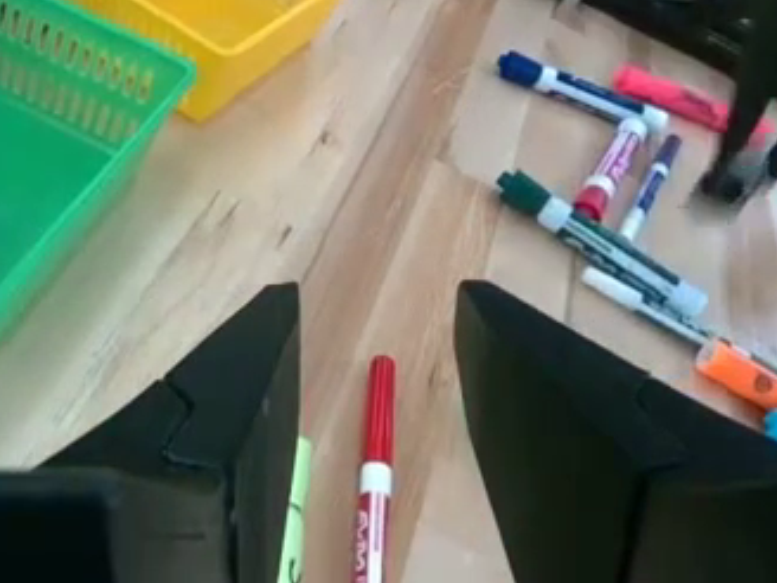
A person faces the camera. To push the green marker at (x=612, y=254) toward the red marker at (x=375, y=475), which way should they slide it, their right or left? right
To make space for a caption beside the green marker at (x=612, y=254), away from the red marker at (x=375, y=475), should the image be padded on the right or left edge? right
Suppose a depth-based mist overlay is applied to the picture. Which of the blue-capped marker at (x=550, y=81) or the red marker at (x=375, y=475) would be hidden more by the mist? the blue-capped marker
